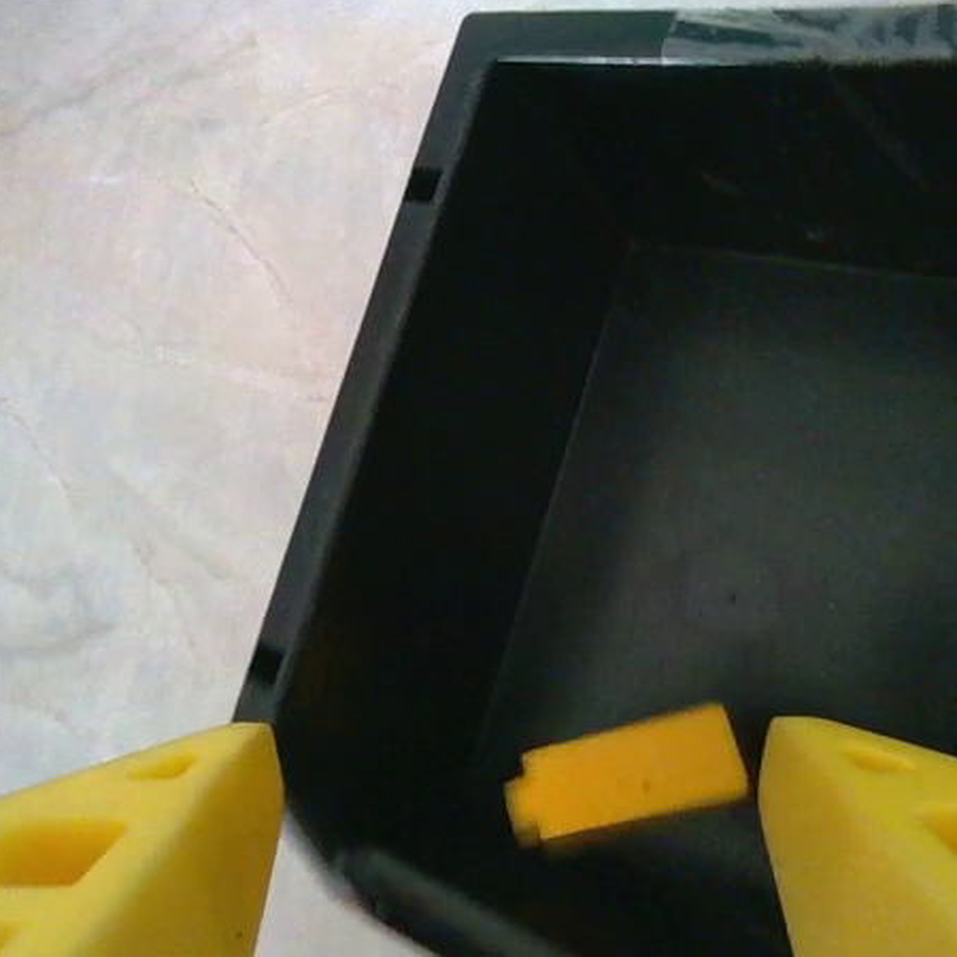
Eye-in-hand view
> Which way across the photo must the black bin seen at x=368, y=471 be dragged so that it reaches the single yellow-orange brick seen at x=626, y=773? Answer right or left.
right
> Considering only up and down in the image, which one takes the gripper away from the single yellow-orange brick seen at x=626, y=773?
up
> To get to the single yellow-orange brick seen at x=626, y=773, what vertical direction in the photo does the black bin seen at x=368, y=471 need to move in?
down
